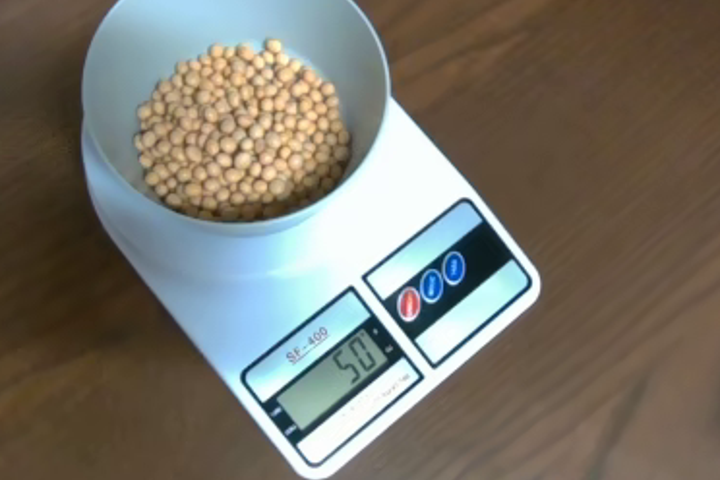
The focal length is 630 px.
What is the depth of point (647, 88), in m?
0.354
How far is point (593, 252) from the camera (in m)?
0.331
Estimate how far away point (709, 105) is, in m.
0.354
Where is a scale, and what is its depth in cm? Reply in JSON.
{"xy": [337, 302], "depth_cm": 29.4}
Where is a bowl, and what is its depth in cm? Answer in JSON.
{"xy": [179, 14], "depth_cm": 26.8}
